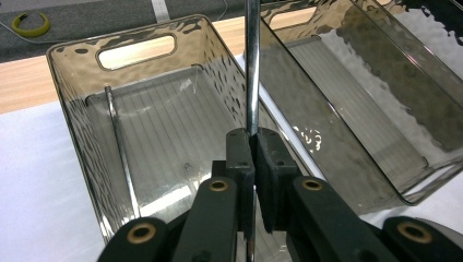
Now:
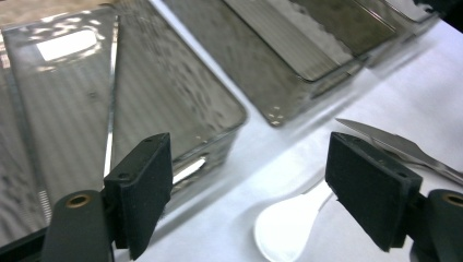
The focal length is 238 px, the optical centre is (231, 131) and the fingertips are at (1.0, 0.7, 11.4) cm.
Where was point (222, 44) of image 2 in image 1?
[309, 126]
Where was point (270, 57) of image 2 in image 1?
[368, 165]
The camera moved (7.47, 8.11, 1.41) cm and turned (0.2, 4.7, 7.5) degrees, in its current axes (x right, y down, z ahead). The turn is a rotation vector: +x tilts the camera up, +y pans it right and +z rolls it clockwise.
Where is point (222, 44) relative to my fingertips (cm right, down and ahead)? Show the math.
In image 1: (309, 126)
Lens distortion: small
Corrected for the turn = (309, 126) rotated by (-0.2, -4.7, -7.5) degrees = (287, 118)
Shift in y = 118 - 44 = 74 px
Pixels from centre = 118 - 131 = -13 px
Depth = (focal length * move down - pixels from centre * move ahead) / shift = (238 * 8.11 - (-13) * 1.41) / 74 = (1930.18 - (-18.33)) / 74 = 1948.51 / 74 = 26.3 cm
Right of the camera = (x - centre x) * depth / focal length = (222 - 231) * 26.3 / 238 = -1.0 cm
Down from the camera = (y - centre y) * depth / focal length = (44 - 131) * 26.3 / 238 = -9.6 cm
Offset = (right, down, depth) - fingertips = (-1.0, -9.6, 26.3) - (1.0, 0.7, 11.4) = (-2.0, -10.3, 14.9) cm
Between the fingers? no
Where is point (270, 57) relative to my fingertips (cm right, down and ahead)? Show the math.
In image 1: (368, 165)
Lens distortion: small
Corrected for the turn = (368, 165) rotated by (-0.2, -4.7, -7.5) degrees = (346, 148)
Shift in y = 148 - 57 = 91 px
Pixels from centre = 148 - 131 = 17 px
Depth = (focal length * move down - pixels from centre * move ahead) / shift = (238 * 8.11 - 17 * 1.41) / 91 = (1930.18 - 23.97) / 91 = 1906.21 / 91 = 20.9 cm
Right of the camera = (x - centre x) * depth / focal length = (270 - 231) * 20.9 / 238 = 3.4 cm
Down from the camera = (y - centre y) * depth / focal length = (57 - 131) * 20.9 / 238 = -6.5 cm
Offset = (right, down, depth) - fingertips = (3.4, -6.5, 20.9) - (1.0, 0.7, 11.4) = (2.4, -7.2, 9.5) cm
Between the fingers? no
